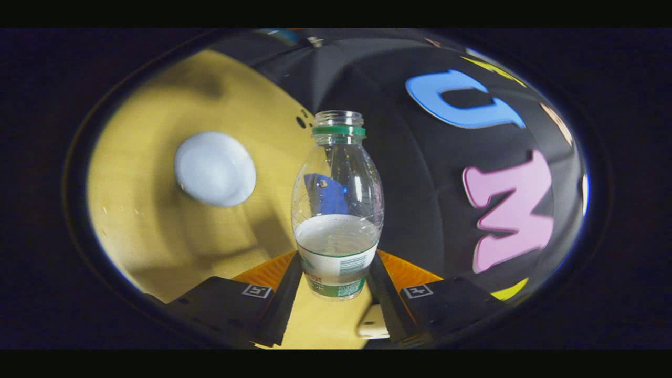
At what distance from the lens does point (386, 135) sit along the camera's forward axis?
432 millimetres

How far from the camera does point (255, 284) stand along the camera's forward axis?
0.257ft

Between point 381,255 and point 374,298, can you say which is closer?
point 381,255

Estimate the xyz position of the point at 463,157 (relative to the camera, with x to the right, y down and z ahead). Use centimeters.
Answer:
(35.4, -14.0, 30.8)

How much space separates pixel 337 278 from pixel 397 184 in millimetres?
377

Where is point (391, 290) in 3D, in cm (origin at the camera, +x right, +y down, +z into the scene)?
(3.5, 6.4, 8.1)

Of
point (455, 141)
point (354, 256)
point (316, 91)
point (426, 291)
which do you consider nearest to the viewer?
point (426, 291)

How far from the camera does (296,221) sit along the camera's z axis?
0.343ft

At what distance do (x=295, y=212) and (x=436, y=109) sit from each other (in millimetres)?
521

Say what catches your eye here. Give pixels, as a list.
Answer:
- white teacup (215, 168)
- uncapped water bottle (336, 209)
- table (157, 236)

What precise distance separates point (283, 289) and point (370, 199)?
83mm

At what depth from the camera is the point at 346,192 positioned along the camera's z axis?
91 mm

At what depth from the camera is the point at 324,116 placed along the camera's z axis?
3.50 inches

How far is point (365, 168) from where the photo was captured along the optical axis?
0.308 feet

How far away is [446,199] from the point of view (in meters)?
0.346

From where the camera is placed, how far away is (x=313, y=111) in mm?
490

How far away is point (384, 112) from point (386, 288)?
0.540 m

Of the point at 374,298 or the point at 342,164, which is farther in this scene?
the point at 374,298
